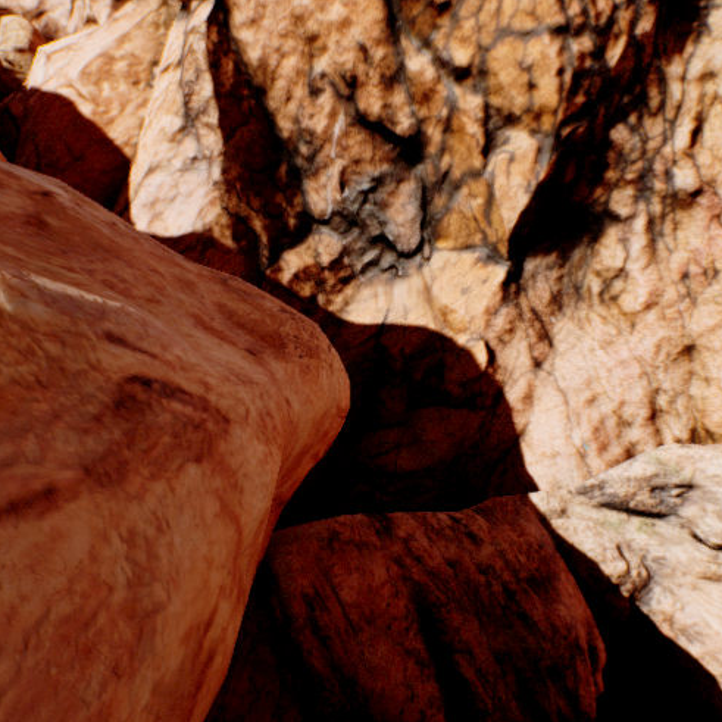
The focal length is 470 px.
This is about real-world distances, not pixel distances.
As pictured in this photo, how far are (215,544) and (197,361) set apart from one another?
150 centimetres

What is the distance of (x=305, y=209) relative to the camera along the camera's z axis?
17.3m

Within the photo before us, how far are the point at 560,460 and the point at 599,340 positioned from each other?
4.15m

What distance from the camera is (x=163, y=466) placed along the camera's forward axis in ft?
8.91

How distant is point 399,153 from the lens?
615 inches

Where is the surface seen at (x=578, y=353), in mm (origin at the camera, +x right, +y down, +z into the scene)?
(6671, -176, 14281)

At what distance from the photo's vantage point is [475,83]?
44.0 ft

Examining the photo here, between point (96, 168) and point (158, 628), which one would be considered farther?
point (96, 168)

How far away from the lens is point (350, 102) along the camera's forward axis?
50.8 feet

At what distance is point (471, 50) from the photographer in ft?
43.1

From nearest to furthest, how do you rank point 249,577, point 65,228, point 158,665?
1. point 158,665
2. point 249,577
3. point 65,228

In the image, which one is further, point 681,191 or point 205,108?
point 205,108

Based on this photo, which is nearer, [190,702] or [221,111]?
[190,702]

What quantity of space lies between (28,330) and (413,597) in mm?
7876

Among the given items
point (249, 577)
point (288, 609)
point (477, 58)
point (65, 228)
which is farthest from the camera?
point (477, 58)

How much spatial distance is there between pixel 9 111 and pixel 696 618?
27.6 m

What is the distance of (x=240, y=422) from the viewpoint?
3862 mm

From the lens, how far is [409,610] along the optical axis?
7985mm

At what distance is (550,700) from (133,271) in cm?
929

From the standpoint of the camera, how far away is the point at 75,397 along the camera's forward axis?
2.37m

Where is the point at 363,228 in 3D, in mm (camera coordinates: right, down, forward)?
(128, -4709, 17468)

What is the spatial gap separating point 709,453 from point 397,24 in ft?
45.3

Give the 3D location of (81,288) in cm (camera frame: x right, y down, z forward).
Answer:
(-180, -45, 313)
